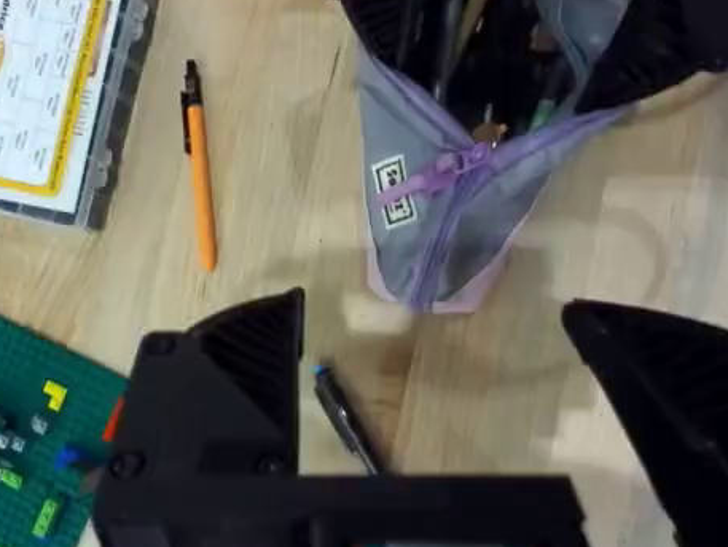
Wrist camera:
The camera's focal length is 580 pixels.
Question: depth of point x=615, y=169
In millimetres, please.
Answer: 371 millimeters, roughly.

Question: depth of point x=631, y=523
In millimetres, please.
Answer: 355 millimeters, roughly.

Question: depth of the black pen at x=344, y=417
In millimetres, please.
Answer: 364 millimeters, roughly.

